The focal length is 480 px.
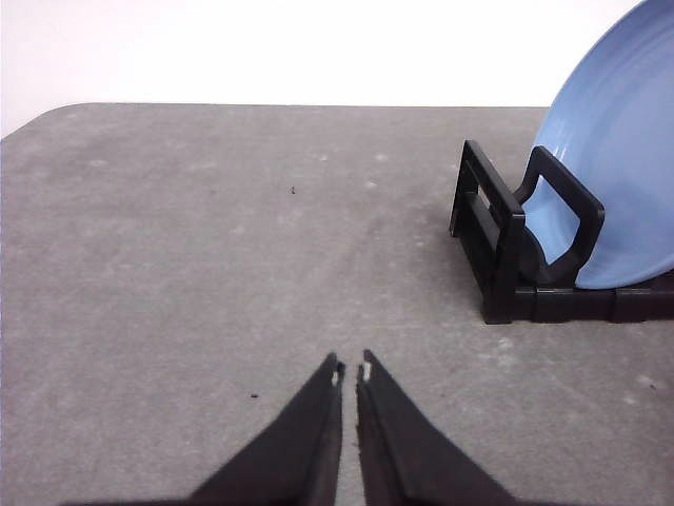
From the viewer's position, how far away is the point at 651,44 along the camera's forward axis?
33.3 centimetres

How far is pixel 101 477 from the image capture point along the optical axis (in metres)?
0.217

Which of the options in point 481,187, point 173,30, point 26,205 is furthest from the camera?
point 173,30

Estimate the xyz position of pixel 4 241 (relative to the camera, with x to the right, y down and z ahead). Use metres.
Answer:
(-0.275, -0.008, 0.382)

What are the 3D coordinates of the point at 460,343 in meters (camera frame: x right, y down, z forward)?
(0.067, 0.056, 0.293)

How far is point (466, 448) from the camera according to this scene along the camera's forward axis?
0.232 meters

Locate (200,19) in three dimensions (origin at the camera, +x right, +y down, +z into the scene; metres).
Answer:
(-0.198, -0.307, 0.635)

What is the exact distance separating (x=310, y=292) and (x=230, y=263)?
72 mm

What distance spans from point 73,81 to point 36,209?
0.340m

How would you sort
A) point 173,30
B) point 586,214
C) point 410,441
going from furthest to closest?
point 173,30
point 586,214
point 410,441

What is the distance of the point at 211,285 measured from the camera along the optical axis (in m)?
0.338

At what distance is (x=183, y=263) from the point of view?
1.183 ft

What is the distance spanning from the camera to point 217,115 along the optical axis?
65.8 cm

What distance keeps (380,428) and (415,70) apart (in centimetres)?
66.3

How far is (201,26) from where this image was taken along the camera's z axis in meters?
0.641

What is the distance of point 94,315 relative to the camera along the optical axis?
309 mm

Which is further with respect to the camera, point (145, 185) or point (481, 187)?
point (145, 185)

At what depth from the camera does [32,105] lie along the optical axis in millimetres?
693

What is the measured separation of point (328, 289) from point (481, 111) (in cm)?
46.8

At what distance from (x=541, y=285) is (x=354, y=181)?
23.6 cm

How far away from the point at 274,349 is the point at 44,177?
35.2 centimetres

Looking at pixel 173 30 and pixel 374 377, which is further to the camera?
pixel 173 30

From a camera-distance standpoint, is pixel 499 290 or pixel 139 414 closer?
pixel 139 414
